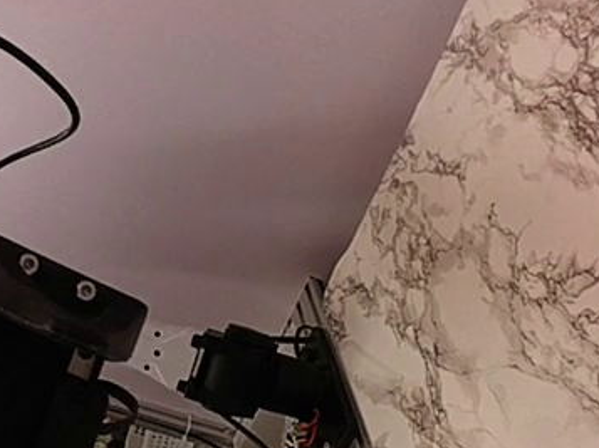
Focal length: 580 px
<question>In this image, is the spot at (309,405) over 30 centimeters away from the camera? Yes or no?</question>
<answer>yes</answer>
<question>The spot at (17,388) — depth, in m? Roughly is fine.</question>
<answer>Maybe 0.18 meters.</answer>
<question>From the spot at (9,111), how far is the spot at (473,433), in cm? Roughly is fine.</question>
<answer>63 centimeters or so.</answer>
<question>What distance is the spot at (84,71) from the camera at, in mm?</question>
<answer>Roughly 657 millimeters.</answer>
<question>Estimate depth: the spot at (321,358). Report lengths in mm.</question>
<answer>Close to 627 millimeters.</answer>
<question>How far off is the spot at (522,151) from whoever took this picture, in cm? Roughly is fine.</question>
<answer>I'd say 42 centimeters.</answer>
